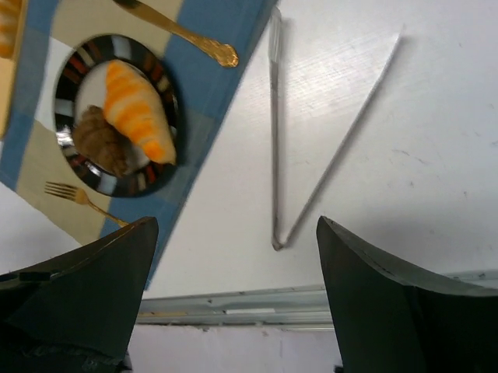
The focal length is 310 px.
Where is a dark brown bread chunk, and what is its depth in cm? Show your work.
Location: (96, 137)
Edge pixels: (78, 123), (124, 152)
Size in the image = sqrt((124 - 78)^2 + (152 - 123)^2) = 54 px
Physical size: about 6.8 cm
Depth = focal length * physical size / size in the image = 310 * 6.8 / 54 = 39.0 cm
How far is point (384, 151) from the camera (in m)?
0.331
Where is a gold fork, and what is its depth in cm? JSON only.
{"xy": [59, 189], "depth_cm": 51.3}
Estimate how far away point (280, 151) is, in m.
0.372
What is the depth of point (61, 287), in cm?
7.5
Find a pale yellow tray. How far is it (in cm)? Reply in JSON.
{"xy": [5, 88], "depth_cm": 51.8}
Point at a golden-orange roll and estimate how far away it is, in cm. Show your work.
Location: (134, 109)
Edge pixels: (106, 81), (174, 145)
Size in the image = sqrt((174 - 106)^2 + (145 - 81)^2) = 93 px
Physical size: about 12.0 cm
Depth = focal length * physical size / size in the image = 310 * 12.0 / 93 = 40.0 cm
